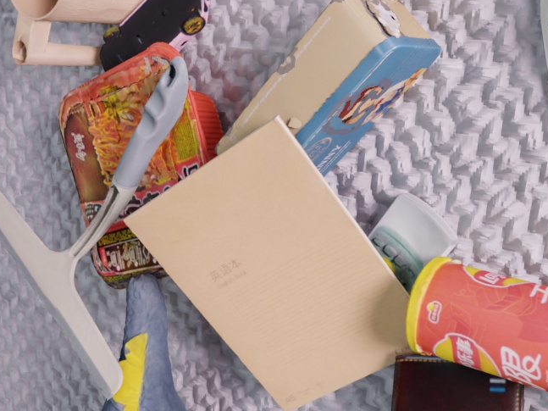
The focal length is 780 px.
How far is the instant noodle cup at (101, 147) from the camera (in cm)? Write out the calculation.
Opposite edges: (113, 67), (163, 274)
True size ~ 18.8 cm
Size in pixels = sqrt((163 - 113)**2 + (274 - 67)**2) = 213 px
Distance = focal length * true size / size in pixels = 780 * 18.8 / 213 = 68.8 cm
